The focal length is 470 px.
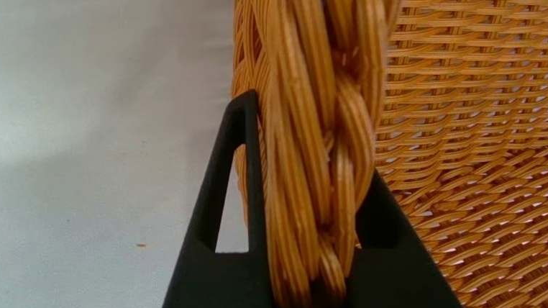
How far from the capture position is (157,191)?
6.63 inches

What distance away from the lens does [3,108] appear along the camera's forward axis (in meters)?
0.129

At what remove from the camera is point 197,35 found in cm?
15.5

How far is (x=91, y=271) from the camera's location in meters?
0.164

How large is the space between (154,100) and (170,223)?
0.049m

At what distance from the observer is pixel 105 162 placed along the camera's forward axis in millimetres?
153

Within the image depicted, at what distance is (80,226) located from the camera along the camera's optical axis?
156 millimetres

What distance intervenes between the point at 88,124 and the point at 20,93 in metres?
0.023

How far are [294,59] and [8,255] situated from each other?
5.04 inches

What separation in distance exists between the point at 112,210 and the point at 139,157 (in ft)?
0.068

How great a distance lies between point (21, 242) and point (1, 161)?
0.029 metres

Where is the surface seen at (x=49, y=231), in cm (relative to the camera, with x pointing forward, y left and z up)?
(15.0, 7.4, -2.5)

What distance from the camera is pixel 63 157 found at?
14.4cm

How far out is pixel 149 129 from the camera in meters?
0.158

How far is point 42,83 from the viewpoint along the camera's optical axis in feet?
0.434

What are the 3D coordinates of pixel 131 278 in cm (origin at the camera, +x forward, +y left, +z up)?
(17.5, 5.4, -4.7)

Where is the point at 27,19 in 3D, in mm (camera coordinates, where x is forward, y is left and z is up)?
(124, 69, 38)

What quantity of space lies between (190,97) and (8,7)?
0.205ft
